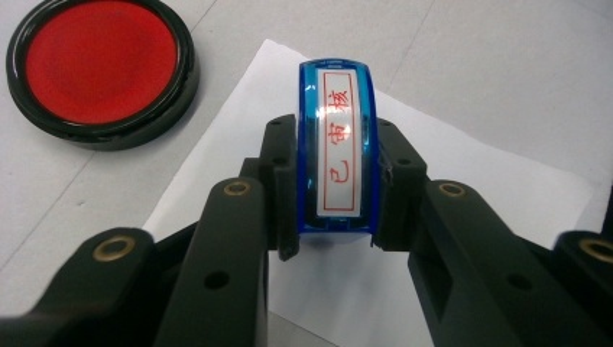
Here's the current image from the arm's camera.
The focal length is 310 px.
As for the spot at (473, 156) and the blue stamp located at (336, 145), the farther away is the spot at (473, 156).
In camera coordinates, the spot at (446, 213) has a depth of 0.065 m.
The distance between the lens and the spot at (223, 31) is 0.144 m.
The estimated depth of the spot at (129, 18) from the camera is 0.128 m.
